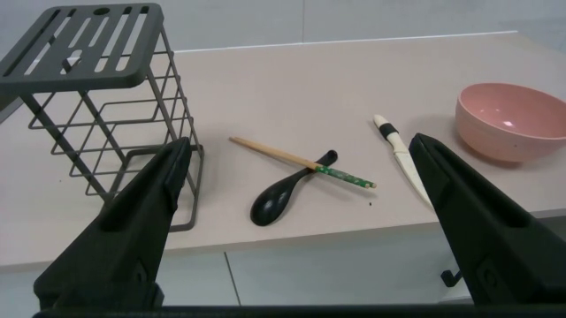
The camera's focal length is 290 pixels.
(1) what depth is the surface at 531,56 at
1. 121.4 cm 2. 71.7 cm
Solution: 2. 71.7 cm
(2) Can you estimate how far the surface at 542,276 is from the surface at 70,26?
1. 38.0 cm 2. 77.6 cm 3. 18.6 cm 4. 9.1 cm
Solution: 1. 38.0 cm
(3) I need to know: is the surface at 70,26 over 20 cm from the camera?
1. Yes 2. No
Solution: 1. Yes
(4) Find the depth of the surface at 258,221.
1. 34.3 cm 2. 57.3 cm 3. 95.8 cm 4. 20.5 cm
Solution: 1. 34.3 cm
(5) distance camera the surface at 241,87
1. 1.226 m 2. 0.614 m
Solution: 2. 0.614 m
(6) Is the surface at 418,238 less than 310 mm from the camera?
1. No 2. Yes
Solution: 1. No
